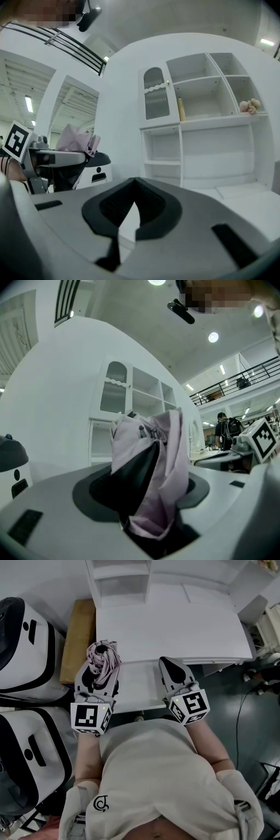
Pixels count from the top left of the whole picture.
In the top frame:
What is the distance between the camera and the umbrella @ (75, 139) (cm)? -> 14.7 centimetres
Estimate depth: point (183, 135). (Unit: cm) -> 70.0 centimetres
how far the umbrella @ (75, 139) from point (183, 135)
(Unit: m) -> 0.764 metres
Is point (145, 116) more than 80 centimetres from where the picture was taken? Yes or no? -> No
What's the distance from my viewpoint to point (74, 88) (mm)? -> 1323 millimetres
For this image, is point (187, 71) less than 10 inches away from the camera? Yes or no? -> No
